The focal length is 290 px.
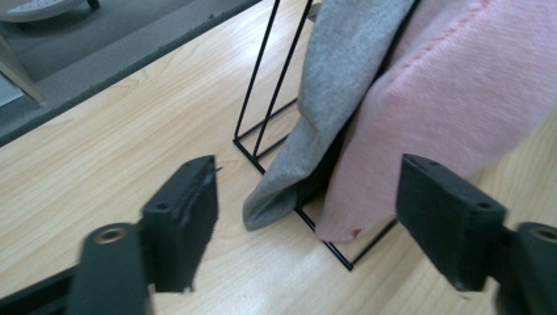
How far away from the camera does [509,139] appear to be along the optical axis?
0.357 feet

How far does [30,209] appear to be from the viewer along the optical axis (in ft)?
0.85

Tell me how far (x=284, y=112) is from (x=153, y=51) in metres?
1.19

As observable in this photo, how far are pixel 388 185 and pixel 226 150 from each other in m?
0.17

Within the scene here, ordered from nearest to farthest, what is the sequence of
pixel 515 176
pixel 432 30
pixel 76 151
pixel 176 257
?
pixel 176 257 < pixel 432 30 < pixel 515 176 < pixel 76 151

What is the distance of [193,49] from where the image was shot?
1.196ft

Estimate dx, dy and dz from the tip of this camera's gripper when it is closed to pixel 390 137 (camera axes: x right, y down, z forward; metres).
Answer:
(0.042, -0.017, 0.018)

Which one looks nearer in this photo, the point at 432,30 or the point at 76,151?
the point at 432,30

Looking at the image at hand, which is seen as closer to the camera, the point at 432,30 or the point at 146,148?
the point at 432,30

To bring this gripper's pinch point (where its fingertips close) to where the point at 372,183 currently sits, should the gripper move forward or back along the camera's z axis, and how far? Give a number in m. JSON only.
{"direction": "forward", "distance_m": 0.043}

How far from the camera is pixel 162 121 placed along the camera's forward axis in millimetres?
306

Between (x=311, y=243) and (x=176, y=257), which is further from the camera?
(x=311, y=243)

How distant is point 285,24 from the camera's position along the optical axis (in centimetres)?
38.2

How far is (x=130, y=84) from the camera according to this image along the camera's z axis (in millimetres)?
337

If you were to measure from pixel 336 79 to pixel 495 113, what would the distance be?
0.07 metres

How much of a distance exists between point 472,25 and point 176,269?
4.80 inches

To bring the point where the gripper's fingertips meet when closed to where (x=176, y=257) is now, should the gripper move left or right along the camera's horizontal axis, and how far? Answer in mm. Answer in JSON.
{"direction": "left", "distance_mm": 34}

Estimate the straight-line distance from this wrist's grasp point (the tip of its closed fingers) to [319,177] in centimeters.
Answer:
12.8

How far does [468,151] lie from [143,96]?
1.051ft

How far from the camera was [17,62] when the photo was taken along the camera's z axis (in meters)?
1.21

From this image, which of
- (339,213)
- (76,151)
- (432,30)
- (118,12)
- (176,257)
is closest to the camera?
(176,257)

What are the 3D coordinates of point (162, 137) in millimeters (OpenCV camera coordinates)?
(-121, -21, 296)

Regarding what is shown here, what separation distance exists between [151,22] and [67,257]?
55.80 inches

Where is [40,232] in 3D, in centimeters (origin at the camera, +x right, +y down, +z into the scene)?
(-21.0, 6.6, 24.9)

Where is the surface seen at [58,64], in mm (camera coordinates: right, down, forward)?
(-971, -408, 1244)

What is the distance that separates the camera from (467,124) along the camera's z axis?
11.4 cm

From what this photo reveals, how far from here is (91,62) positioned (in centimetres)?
124.5
